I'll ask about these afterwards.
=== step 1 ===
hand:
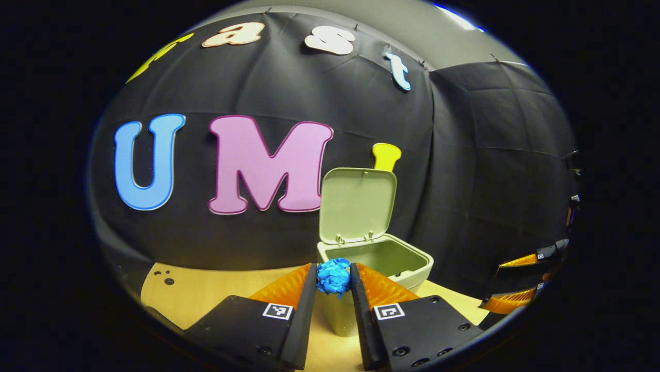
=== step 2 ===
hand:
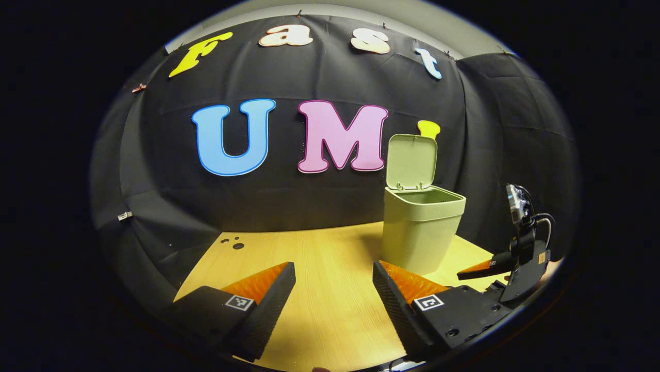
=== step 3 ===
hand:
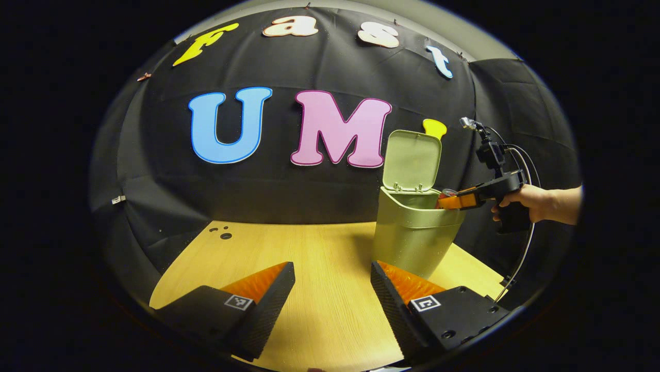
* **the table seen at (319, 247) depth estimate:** 57.2cm
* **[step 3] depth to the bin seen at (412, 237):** 31.4cm
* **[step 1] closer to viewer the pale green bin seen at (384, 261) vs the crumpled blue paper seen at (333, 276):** The crumpled blue paper
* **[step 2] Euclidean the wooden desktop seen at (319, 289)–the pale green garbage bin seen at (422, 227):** 33.3cm
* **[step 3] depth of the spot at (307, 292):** 35.6cm
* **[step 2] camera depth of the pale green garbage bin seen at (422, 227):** 34.5cm
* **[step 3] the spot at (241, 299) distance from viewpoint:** 6.5cm
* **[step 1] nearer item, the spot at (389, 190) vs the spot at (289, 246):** The spot at (389, 190)
